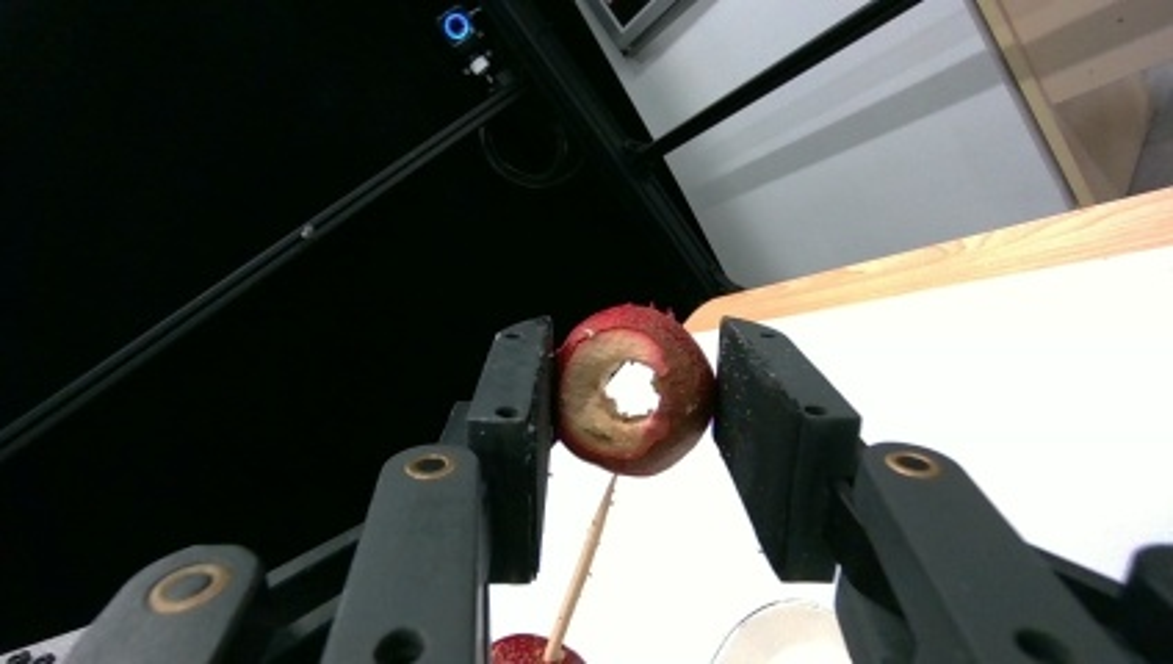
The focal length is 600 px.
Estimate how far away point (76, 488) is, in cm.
107.7
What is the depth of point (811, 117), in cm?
158.6
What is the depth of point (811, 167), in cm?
166.1
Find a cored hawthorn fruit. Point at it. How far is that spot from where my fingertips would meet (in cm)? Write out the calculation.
Where the fingertips would meet: at (632, 377), depth ≈ 11.2 cm
Cored hawthorn fruit: at (632, 444), depth ≈ 8.7 cm
Forward = object depth - fingertip depth = 8.7 - 11.2 = -2.5 cm
Right of the fingertips ≈ -0.2 cm
Down from the fingertips ≈ 0.8 cm
Total distance = √(forward² + right² + down²) = √((-2.5)² + (-0.2)² + 0.8²) = 2.6 cm
